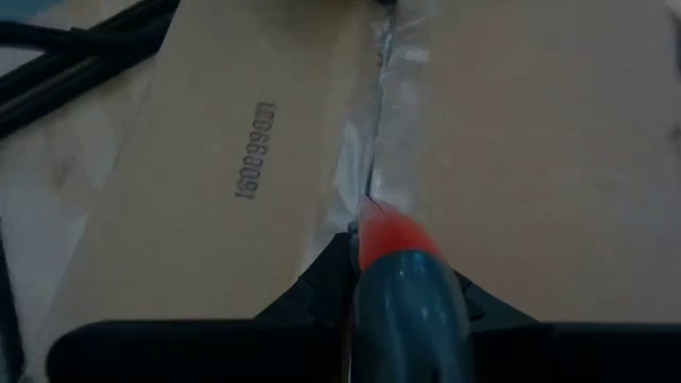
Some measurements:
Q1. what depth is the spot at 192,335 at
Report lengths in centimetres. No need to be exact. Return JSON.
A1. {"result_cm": 3}

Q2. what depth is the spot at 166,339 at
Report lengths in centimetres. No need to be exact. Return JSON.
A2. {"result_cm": 3}

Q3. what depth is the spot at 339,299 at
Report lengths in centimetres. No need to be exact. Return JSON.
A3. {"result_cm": 7}

